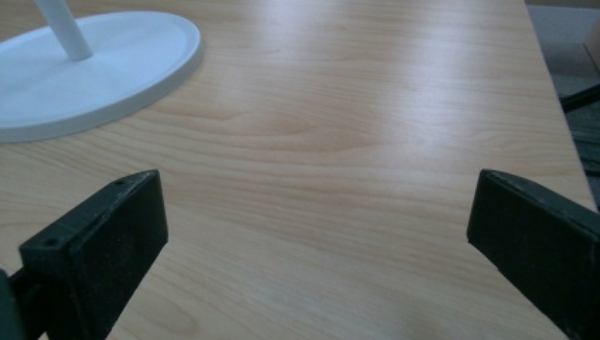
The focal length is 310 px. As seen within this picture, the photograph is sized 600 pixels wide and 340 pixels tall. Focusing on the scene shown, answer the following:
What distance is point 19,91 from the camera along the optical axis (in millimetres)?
233

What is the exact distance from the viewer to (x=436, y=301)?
119mm

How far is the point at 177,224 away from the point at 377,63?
19.8 cm

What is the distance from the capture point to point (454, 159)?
0.172 metres

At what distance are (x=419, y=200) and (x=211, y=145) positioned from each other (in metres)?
0.124

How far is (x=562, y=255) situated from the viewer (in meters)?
0.064

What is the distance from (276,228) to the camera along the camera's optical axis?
0.146 metres

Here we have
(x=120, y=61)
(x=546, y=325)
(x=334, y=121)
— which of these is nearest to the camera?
(x=546, y=325)

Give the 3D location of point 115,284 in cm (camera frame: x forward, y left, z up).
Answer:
(6.7, 4.0, -2.5)

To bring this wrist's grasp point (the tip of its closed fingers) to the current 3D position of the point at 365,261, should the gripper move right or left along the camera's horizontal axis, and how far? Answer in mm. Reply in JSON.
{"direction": "right", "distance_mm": 20}

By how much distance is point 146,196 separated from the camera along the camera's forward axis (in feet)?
0.269

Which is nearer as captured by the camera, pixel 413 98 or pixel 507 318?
pixel 507 318

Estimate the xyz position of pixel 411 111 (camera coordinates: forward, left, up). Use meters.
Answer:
(0.205, -0.075, 0.039)

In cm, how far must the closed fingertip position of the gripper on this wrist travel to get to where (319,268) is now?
4.0

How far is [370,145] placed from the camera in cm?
18.3

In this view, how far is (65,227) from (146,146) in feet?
0.475

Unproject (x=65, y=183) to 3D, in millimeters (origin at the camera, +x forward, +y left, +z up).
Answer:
(175, 134, -8)

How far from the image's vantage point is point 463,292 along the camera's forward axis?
0.396 ft

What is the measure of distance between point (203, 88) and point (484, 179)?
21.1cm

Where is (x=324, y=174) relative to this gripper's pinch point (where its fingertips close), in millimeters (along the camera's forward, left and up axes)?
(56, -5, 4)

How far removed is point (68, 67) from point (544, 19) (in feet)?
8.490

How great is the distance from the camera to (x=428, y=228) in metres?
0.142

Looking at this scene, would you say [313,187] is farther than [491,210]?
Yes

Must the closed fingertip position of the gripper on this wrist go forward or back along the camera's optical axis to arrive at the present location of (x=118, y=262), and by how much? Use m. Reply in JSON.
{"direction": "back", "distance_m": 0.044}

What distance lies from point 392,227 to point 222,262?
3.10 inches

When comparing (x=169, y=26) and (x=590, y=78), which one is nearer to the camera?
(x=169, y=26)

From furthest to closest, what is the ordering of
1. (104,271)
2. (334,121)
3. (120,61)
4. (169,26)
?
(169,26) → (120,61) → (334,121) → (104,271)
